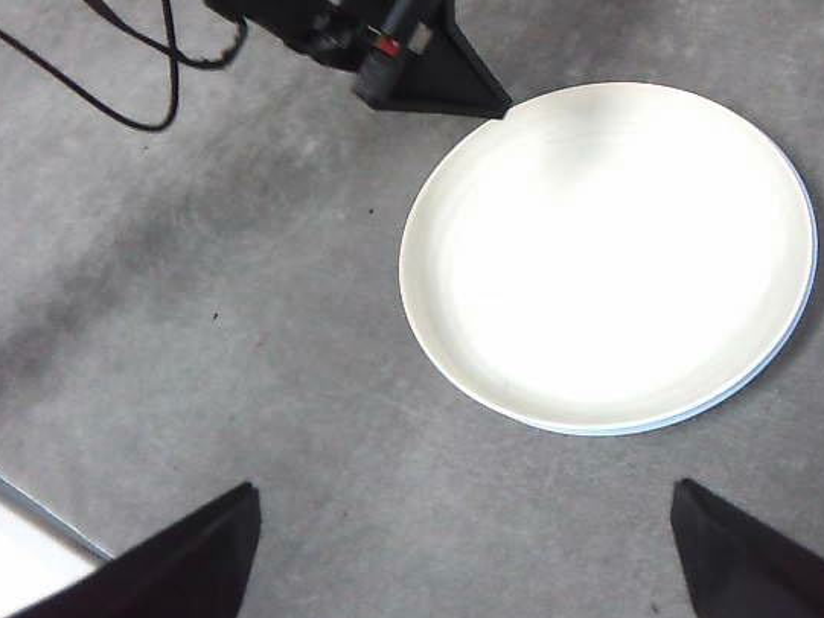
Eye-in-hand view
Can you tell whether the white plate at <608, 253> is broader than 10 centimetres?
yes

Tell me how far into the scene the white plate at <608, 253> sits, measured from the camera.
377 millimetres

